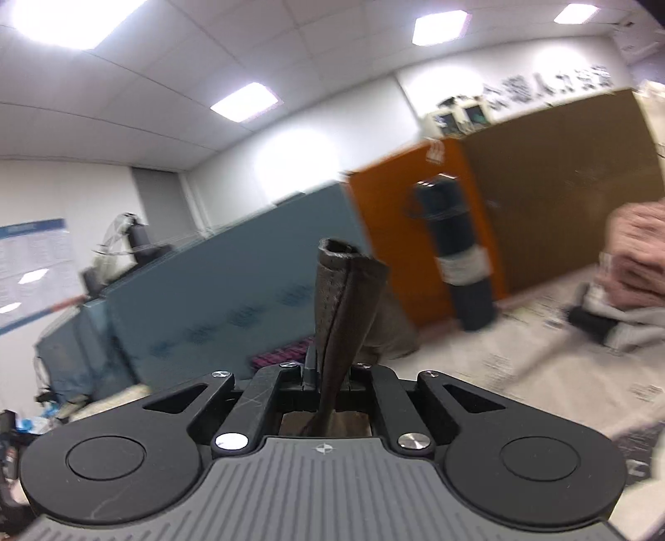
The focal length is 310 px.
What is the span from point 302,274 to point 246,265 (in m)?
0.087

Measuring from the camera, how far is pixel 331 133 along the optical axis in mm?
3658

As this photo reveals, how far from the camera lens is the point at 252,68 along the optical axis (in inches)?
92.54

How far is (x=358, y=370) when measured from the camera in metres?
0.097

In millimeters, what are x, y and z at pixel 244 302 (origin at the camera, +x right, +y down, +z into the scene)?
(-122, 41, 469)

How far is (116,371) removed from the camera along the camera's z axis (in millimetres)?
510

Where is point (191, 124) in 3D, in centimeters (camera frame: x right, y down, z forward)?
(-146.2, -168.1, 292.6)

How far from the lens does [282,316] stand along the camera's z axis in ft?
1.548

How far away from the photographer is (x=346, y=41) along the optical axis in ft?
7.753

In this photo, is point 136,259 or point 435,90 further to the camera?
point 435,90

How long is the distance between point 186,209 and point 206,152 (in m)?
0.836

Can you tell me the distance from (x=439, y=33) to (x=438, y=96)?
2.934ft

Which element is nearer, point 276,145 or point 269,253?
point 269,253

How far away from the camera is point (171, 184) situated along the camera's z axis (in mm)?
3797

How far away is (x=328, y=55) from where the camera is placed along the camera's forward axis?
8.432 ft

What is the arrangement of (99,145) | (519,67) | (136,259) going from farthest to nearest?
(519,67) → (99,145) → (136,259)

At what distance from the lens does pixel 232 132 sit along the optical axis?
11.793 feet

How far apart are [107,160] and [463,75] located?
443.5 centimetres

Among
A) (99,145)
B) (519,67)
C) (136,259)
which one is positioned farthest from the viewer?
(519,67)

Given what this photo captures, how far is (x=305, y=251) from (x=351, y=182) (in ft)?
0.434

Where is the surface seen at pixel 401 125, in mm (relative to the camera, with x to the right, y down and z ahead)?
(967, -1880, 3454)

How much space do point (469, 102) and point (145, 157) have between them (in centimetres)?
394.7

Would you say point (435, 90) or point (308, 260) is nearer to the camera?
point (308, 260)
